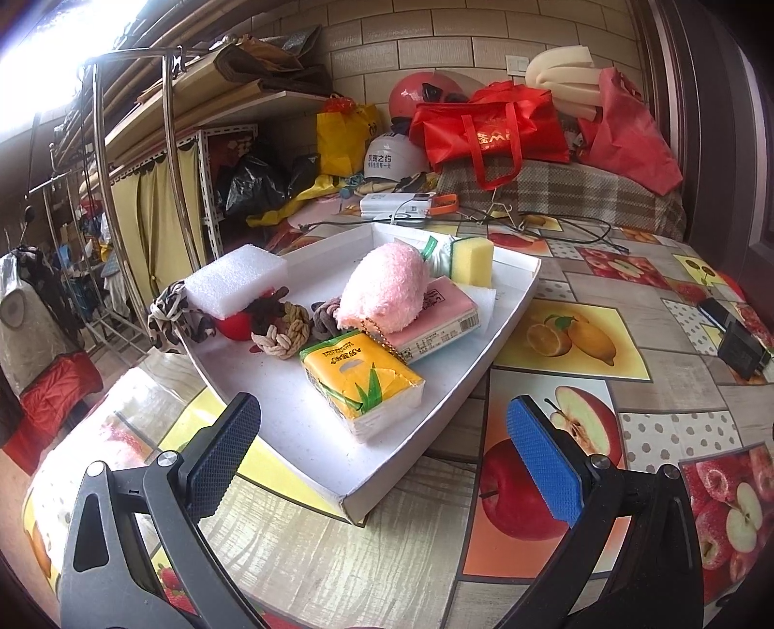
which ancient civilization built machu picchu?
the inca built it in the 15th century.
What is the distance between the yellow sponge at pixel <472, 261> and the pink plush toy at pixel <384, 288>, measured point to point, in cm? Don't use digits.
thirteen centimetres
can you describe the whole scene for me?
a gripper with two dark arms and blue textured pads is facing a table with a fruit-patterned cover. on it sits a shallow white box holding small items like a yellow packet, a fluffy pink thing and a sponge. behind it are bags, helmets and a tiled wall, with a cluttered rack area off to the left.
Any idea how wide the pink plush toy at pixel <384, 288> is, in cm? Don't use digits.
five centimetres
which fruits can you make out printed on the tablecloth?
apples and lemons, plus some other fruit
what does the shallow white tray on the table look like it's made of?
cardboard
